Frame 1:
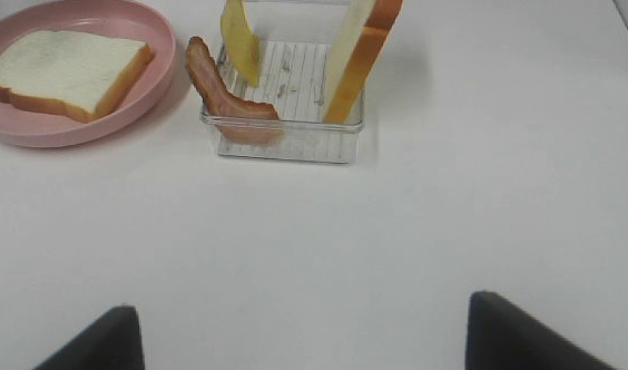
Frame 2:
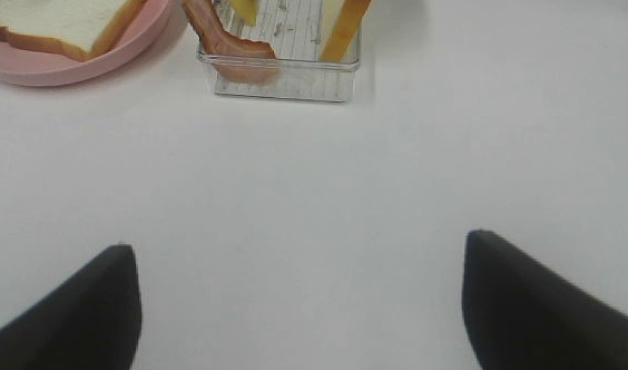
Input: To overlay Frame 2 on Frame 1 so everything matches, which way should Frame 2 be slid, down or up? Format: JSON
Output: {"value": "down"}
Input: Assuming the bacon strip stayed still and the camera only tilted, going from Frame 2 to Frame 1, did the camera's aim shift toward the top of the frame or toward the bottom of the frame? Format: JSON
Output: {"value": "toward the top of the frame"}
